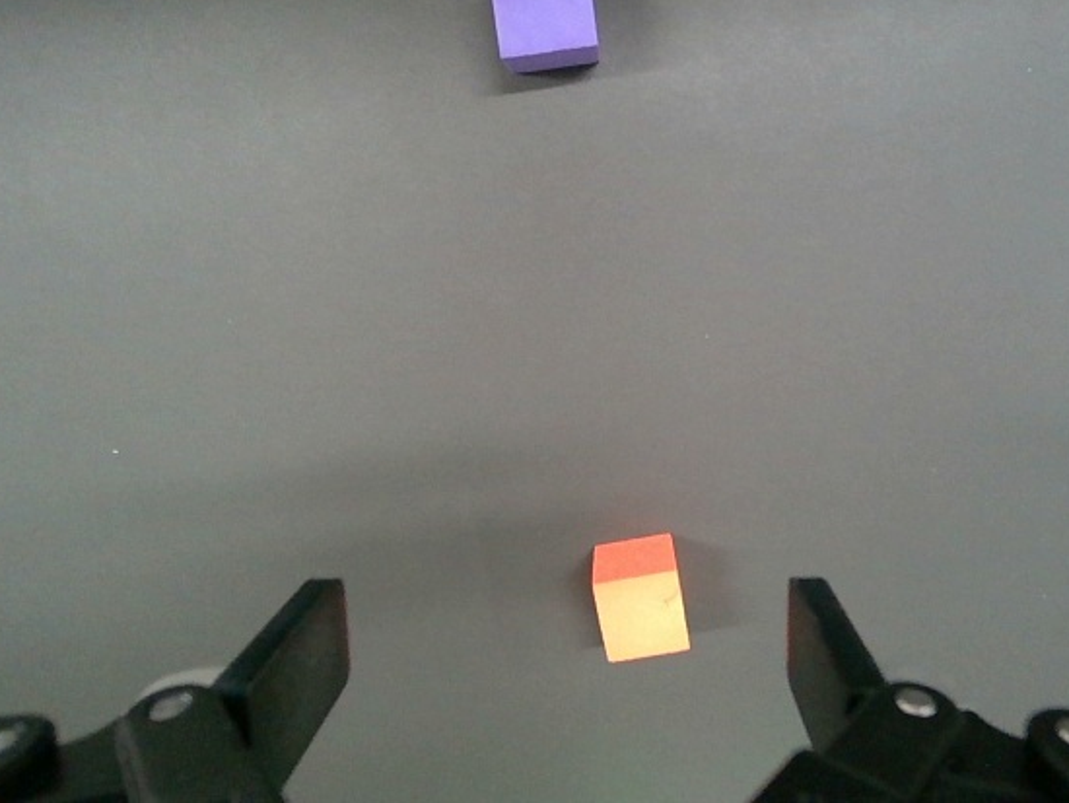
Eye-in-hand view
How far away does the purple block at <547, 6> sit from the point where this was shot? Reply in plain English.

The distance from the camera to the purple block at <547, 6> is 18.2 inches.

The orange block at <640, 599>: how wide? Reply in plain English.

The real-world width of the orange block at <640, 599> is close to 2.5 inches.

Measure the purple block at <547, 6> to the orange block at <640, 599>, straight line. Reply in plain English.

The real-world distance between the purple block at <547, 6> and the orange block at <640, 599> is approximately 15.8 inches.

